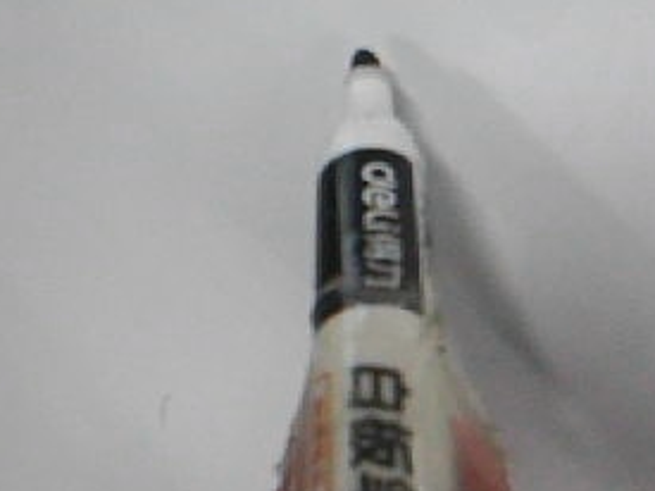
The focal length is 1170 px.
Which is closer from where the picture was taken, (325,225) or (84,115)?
(325,225)

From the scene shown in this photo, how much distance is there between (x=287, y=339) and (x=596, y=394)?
7.4 centimetres

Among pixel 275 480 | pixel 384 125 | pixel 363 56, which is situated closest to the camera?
pixel 384 125

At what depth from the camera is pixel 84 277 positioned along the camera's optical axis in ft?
0.94

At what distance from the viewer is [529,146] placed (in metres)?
0.18

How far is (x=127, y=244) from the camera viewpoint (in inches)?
10.53

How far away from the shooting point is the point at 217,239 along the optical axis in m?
0.24

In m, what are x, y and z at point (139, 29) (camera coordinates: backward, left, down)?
(-0.238, 0.037, -0.042)

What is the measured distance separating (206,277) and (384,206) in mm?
103

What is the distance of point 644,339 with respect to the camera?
0.17 meters

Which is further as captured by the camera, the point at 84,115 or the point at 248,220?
the point at 84,115

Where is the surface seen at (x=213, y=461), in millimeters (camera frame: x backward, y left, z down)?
(-271, 27, 50)

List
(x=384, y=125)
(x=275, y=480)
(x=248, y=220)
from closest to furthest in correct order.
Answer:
(x=384, y=125), (x=248, y=220), (x=275, y=480)

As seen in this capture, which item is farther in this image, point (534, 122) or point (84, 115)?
point (84, 115)

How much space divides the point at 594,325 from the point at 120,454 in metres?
0.17

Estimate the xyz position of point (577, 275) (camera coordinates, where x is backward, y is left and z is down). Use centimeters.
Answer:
(-17.6, -3.8, 0.4)

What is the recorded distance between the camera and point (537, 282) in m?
0.18

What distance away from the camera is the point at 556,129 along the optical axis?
0.563ft

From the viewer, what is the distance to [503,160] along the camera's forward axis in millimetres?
180

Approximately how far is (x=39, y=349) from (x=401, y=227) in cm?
19.4

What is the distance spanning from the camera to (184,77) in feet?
0.76

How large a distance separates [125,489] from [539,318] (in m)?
0.16

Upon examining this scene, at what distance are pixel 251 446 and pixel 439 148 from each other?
0.10m
